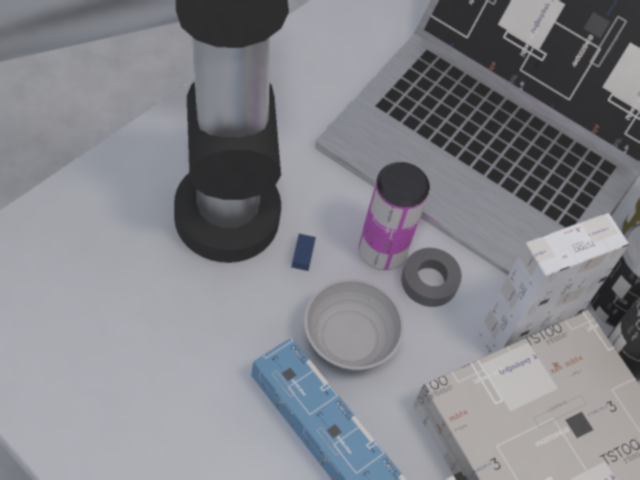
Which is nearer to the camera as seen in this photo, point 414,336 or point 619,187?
point 414,336

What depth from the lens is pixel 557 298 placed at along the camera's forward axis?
1057mm

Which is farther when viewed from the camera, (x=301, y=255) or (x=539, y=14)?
(x=539, y=14)

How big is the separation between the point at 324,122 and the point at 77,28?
383 mm

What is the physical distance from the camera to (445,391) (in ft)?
3.493

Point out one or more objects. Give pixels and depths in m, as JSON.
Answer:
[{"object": "bowl", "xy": [354, 324], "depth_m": 1.147}, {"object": "block", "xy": [303, 252], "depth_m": 1.173}]

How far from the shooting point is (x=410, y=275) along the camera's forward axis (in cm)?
116.6

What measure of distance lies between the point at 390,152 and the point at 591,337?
308mm

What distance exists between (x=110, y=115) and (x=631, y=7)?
1140 mm

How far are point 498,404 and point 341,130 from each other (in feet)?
1.223

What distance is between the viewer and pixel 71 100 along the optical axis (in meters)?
2.107

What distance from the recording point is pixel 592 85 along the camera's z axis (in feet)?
4.176

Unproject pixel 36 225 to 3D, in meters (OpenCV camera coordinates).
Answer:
(-0.297, -0.015, 1.169)

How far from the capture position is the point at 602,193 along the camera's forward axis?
1.256 metres

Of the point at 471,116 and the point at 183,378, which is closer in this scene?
the point at 183,378

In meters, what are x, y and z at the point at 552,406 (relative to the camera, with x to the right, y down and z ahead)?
(0.223, 0.160, 1.069)

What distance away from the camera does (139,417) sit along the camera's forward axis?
1075 mm

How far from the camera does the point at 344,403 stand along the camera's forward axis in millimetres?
1067
